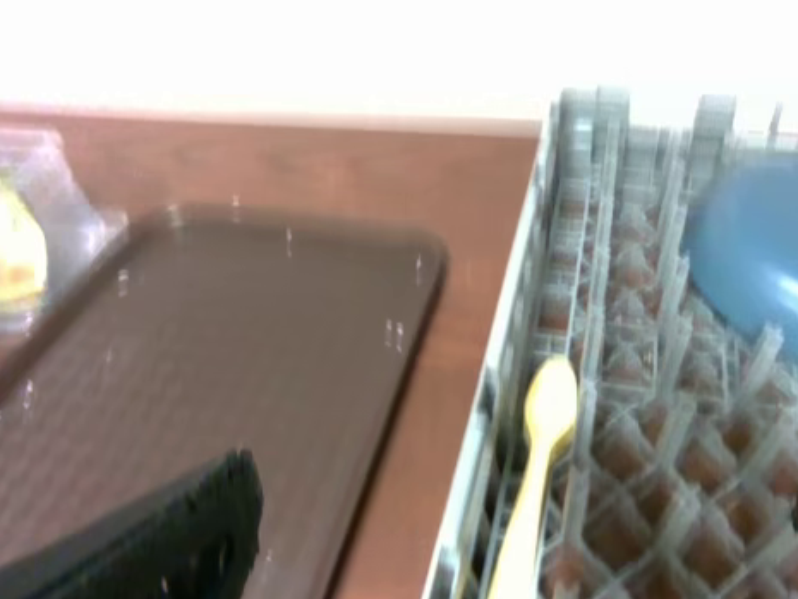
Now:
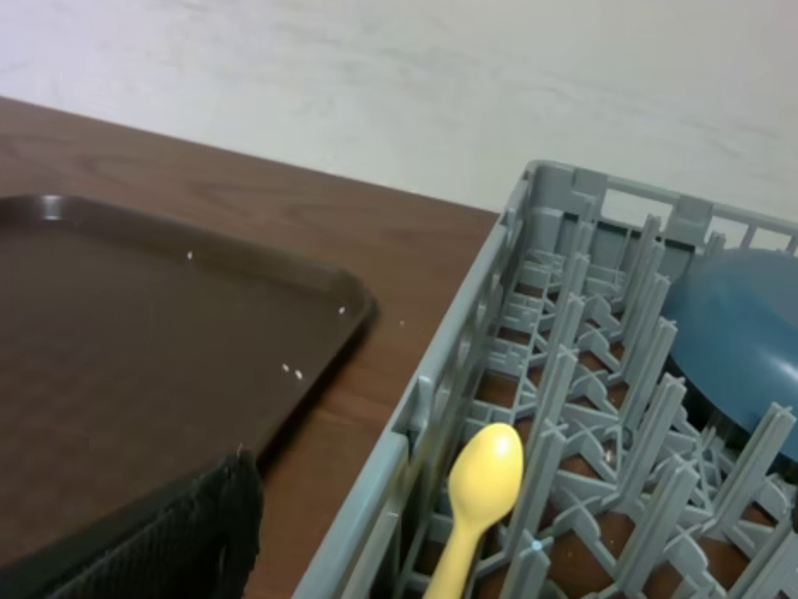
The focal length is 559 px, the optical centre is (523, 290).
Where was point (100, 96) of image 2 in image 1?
[162, 82]
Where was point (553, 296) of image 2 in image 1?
[594, 211]
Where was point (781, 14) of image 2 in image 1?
out of view
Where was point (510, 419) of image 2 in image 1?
[566, 344]
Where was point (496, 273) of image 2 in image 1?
[537, 227]
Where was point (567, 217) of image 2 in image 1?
[597, 123]
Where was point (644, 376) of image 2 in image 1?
[669, 300]
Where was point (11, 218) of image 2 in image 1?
[151, 231]
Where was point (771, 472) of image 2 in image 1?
[783, 358]
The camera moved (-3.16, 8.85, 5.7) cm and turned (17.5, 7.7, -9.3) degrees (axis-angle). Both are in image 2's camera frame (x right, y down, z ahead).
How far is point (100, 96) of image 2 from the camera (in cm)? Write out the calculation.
In image 1: (162, 82)
Lens distortion: small
With the camera's turn undone = (162, 82) rotated by (-17.5, -7.7, 9.3) degrees = (108, 190)
Shift in y = 190 − 96 = 94 px
Pixels from centre = 190 − 290 = -100 px
Depth = (focal length × move down − pixels from centre × move ahead) ÷ shift = (559 × 8.85 − (-100) × 5.7) ÷ 94 = (4947.15 − (-570)) ÷ 94 = 5517.15 ÷ 94 = 58.7 cm
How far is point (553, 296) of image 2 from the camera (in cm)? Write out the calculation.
In image 1: (594, 211)
Lens distortion: small
With the camera's turn undone = (594, 211) rotated by (-17.5, -7.7, 9.3) degrees = (516, 389)
Shift in y = 389 − 296 = 93 px
Pixels from centre = 389 − 290 = 99 px
Depth = (focal length × move down − pixels from centre × move ahead) ÷ shift = (559 × 8.85 − 99 × 5.7) ÷ 93 = (4947.15 − 564.3) ÷ 93 = 4382.85 ÷ 93 = 47.1 cm
